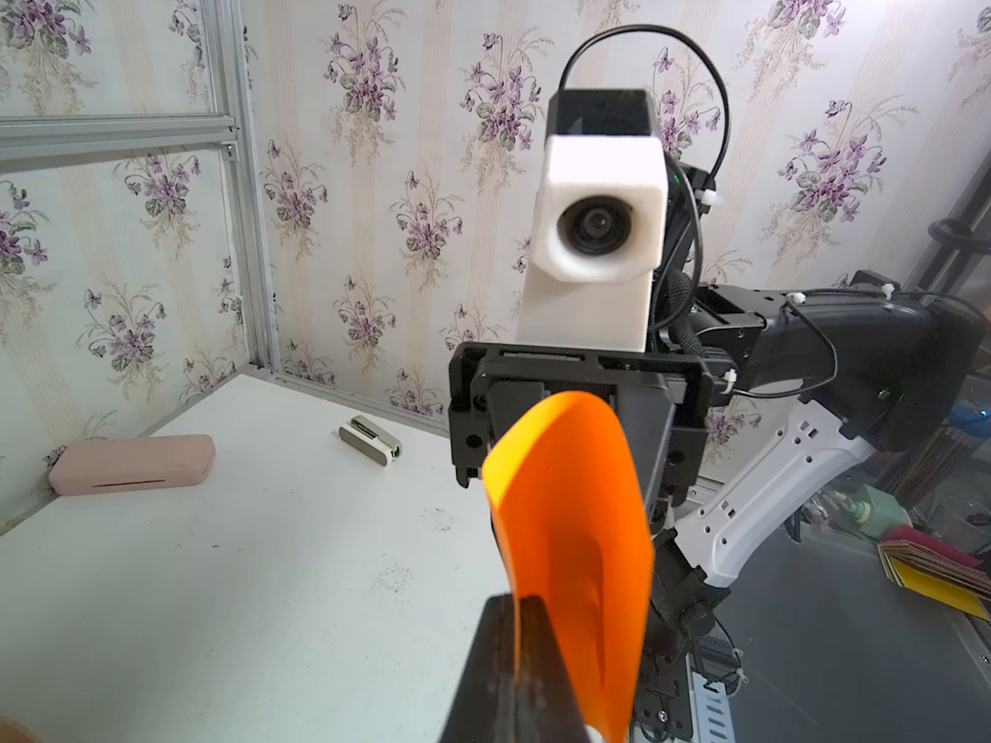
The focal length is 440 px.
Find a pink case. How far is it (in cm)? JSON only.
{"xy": [161, 461], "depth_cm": 58.5}
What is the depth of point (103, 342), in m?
0.60
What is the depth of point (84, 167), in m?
0.53
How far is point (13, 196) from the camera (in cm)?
47.3
